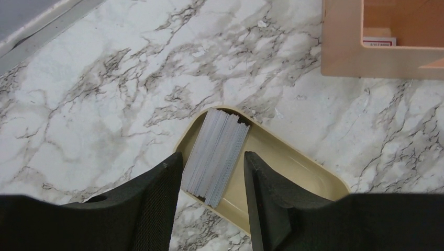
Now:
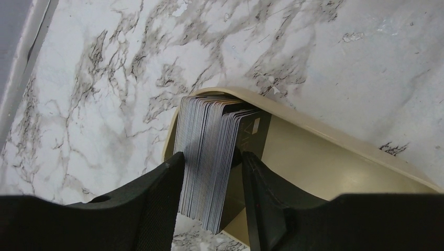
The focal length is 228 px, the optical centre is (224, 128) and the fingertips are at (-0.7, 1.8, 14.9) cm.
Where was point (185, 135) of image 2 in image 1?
[206, 135]
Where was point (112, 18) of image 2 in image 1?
[139, 42]
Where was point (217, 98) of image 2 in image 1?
[228, 113]
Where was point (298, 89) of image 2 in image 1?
[269, 121]
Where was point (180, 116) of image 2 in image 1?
[206, 119]
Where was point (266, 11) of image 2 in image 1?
[256, 71]
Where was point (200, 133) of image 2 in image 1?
[219, 134]
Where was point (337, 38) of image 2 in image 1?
[294, 96]
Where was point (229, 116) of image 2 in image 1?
[241, 124]
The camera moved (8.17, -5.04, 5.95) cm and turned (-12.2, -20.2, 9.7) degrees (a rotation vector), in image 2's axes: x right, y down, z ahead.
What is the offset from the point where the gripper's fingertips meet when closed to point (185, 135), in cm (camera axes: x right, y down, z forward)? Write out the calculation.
Same point in image 1: (206, 135)
Lens distortion: small
Without the rotation = (206, 135) rotated by (12.2, 20.2, -9.7) degrees = (286, 81)
Disparity in x = 286 - 185 = 101 px
Pixels from centre = 286 - 224 = 62 px
Depth = (focal length · move right - pixels from centre · move ahead) / disparity = (228 · 8.17 - 62 · 5.95) / 101 = (1862.76 - 368.9) / 101 = 1493.86 / 101 = 14.8 cm
Right of the camera = (x - centre x) · depth / focal length = (185 - 224) · 14.8 / 228 = -2.5 cm
Down from the camera = (y - centre y) · depth / focal length = (135 - 128) · 14.8 / 228 = 0.5 cm
From the fingertips = (right, down, depth) - fingertips = (-2.5, 0.5, 14.8) - (-0.7, 1.8, 14.9) = (-1.8, -1.3, -0.1) cm
Between the fingers? maybe
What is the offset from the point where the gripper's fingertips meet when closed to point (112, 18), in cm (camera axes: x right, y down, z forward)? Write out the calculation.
Same point in image 1: (139, 42)
Lens distortion: small
Without the rotation = (139, 42) rotated by (12.2, 20.2, -9.7) degrees = (201, 0)
Disparity in x = 201 - 112 = 89 px
Pixels from centre = 201 - 224 = -23 px
Depth = (focal length · move right - pixels from centre · move ahead) / disparity = (228 · 8.17 - (-23) · 5.95) / 89 = (1862.76 - (-136.85)) / 89 = 1999.61 / 89 = 22.5 cm
Right of the camera ≈ -11.2 cm
Down from the camera ≈ -11.0 cm
From the fingertips = (right, down, depth) - fingertips = (-11.2, -11.0, 22.5) - (-0.7, 1.8, 14.9) = (-10.5, -12.8, 7.6) cm
Between the fingers? no
